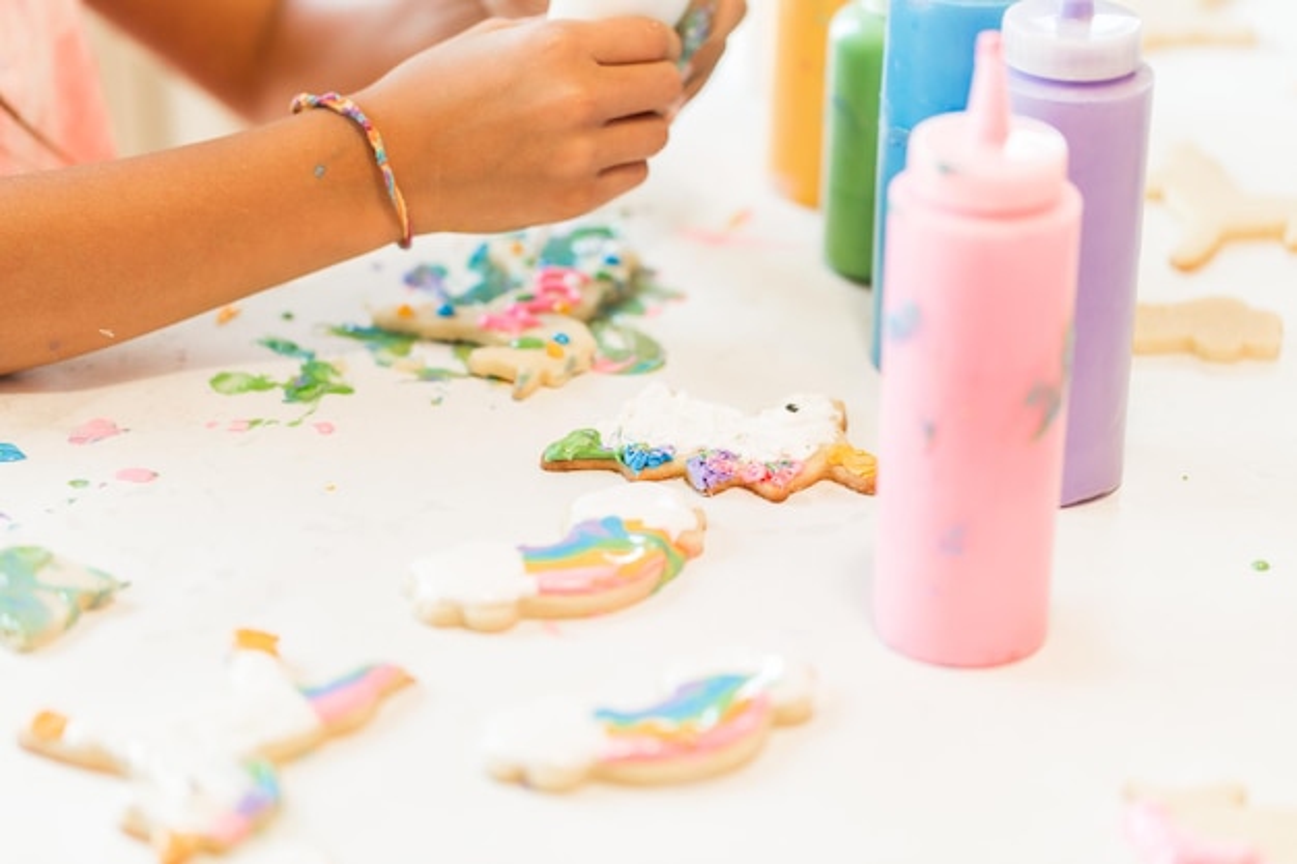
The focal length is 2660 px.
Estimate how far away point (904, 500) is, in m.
0.730
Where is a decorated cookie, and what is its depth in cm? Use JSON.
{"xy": [719, 446], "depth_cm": 84.0}
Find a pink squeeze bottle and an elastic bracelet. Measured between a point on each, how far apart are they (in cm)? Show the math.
Pink squeeze bottle: at (974, 380), depth ≈ 70.8 cm
Elastic bracelet: at (373, 144), depth ≈ 90.3 cm
Gap in the image plane ≈ 19.9 cm
Depth gap = 90.3 − 70.8 = 19.5 cm
Straight-line distance = √(gap in the image plane² + depth gap²) = √(19.9² + 19.5²) = 27.9 cm
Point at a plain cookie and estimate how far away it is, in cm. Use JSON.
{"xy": [1208, 330], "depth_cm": 90.7}
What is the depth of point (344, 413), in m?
0.874
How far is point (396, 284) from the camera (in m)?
0.970
